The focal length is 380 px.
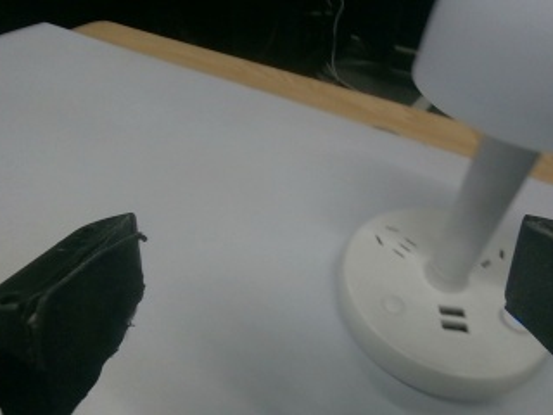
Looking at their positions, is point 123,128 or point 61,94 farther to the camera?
point 61,94

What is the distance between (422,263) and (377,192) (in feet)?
0.33

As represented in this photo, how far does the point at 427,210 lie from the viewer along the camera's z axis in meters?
0.25

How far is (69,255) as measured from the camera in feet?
0.23

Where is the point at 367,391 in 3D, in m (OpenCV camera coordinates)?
(0.048, 0.097, 0.196)

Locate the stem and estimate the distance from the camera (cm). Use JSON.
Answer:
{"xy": [477, 215], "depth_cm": 16.9}

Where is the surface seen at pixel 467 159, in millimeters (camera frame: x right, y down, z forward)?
(178, -44, 344)

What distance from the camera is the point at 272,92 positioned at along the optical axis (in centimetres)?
47.1

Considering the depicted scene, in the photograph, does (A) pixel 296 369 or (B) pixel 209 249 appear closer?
(A) pixel 296 369

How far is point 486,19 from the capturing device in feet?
0.39

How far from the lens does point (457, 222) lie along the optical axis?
179mm

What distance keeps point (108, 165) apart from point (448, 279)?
284mm

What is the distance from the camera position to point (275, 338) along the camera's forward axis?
21.7 cm

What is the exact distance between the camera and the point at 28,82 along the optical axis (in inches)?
17.44

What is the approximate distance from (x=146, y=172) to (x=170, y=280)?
0.12m

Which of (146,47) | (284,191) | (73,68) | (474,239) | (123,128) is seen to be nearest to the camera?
(474,239)

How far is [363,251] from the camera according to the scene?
22.6 centimetres

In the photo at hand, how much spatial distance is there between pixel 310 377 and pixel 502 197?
131mm
